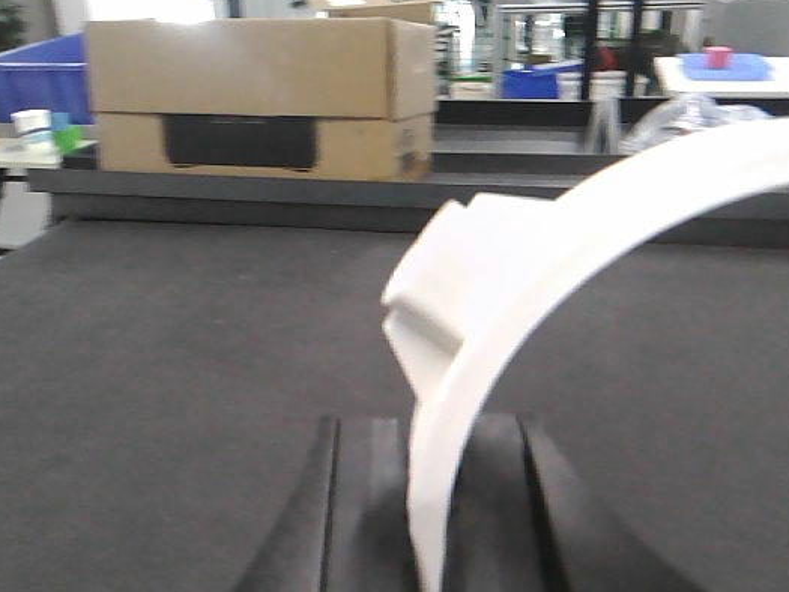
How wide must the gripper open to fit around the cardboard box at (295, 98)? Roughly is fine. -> 211 millimeters
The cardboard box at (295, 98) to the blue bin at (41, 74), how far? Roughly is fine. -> 1002 millimeters
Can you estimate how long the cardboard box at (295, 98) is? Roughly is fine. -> 501 millimeters
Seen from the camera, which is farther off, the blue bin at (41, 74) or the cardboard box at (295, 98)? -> the blue bin
